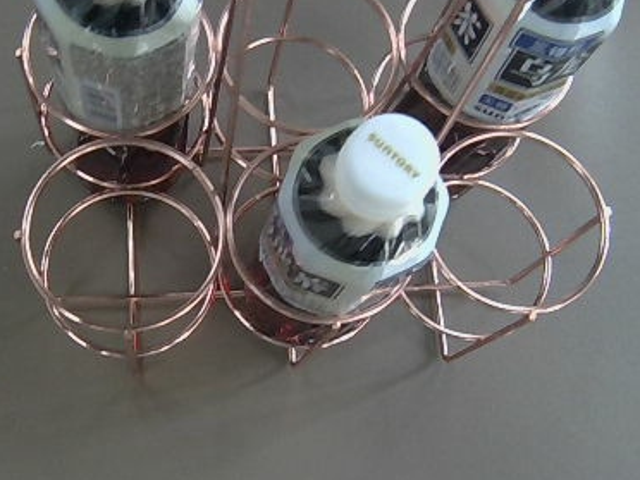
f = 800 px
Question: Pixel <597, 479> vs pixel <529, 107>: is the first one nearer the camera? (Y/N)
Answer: N.

